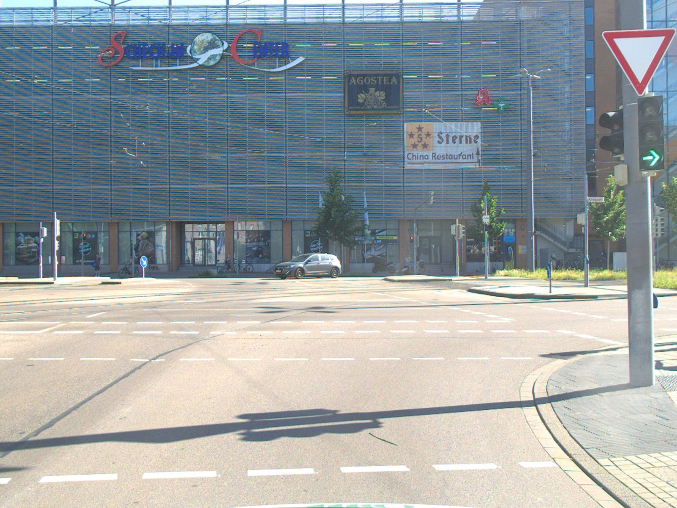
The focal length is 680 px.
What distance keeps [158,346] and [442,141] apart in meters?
54.1

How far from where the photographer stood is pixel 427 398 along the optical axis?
751 cm

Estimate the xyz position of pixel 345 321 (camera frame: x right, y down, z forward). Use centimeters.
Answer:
(16, 140, 1478)

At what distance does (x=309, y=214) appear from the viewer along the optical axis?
6240 centimetres

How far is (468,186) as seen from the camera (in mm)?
62504

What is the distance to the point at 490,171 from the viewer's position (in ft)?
205

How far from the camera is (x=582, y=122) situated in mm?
68668

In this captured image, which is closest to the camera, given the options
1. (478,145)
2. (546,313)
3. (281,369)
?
(281,369)

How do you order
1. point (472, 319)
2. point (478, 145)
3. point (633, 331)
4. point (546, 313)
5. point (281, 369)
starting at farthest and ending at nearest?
point (478, 145)
point (546, 313)
point (472, 319)
point (633, 331)
point (281, 369)

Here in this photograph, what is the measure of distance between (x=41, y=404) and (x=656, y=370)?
7.39 meters

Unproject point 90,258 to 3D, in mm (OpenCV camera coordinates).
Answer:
(-22988, 377, 62906)

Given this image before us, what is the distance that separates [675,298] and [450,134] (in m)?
42.4

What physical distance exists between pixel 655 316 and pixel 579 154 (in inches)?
2185

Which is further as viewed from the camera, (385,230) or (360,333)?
(385,230)

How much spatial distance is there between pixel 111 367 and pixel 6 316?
8.21 m

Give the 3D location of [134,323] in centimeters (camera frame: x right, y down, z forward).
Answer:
(-430, 139, 1432)

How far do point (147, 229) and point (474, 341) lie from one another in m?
55.0

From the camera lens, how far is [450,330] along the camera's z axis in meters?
13.5

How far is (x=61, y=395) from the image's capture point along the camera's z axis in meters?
7.23

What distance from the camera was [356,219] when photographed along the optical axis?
180ft

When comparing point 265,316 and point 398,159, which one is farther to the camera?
point 398,159

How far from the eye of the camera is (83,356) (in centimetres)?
985

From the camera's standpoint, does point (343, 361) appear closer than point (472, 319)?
Yes
